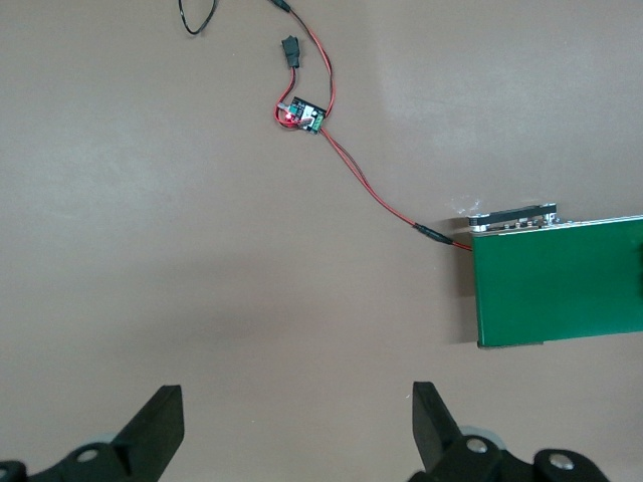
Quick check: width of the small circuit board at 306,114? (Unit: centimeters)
Just about 3.5 cm.

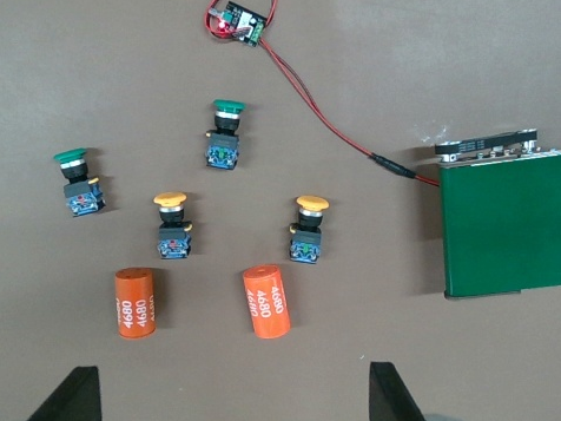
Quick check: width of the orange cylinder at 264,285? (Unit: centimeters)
Just about 4.3 cm.

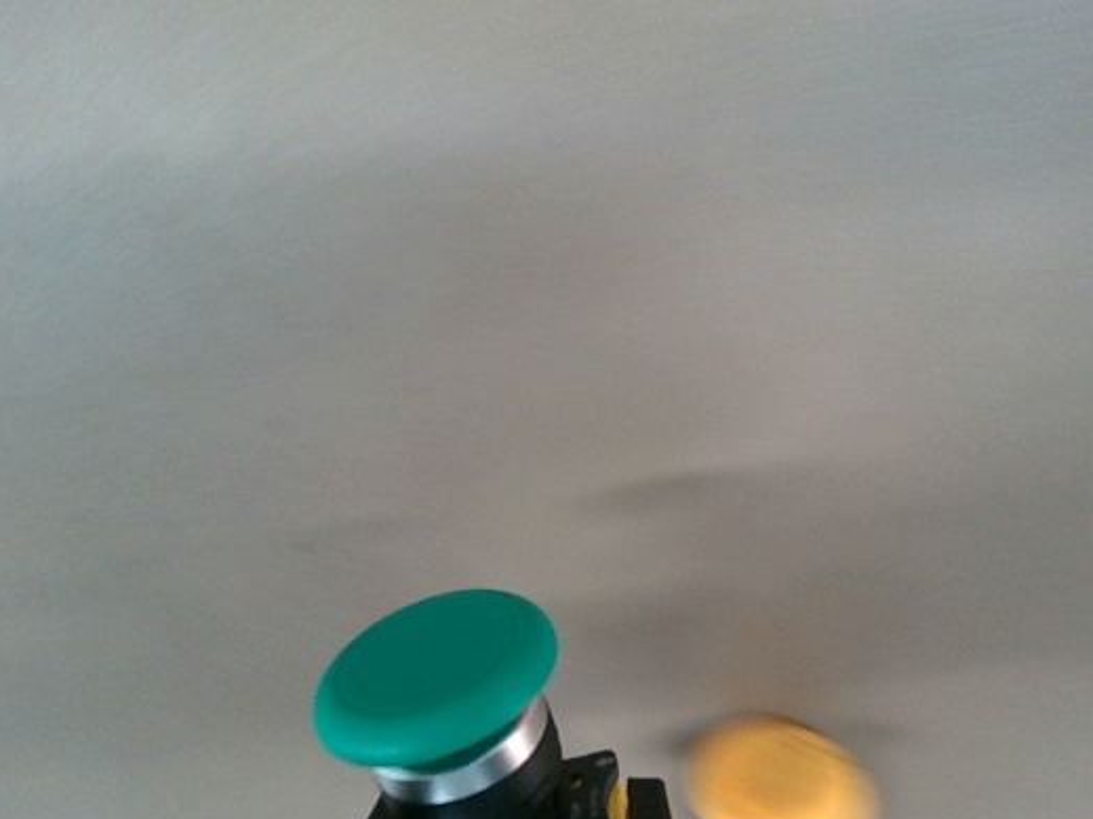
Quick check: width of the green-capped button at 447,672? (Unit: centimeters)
Just about 3.6 cm.

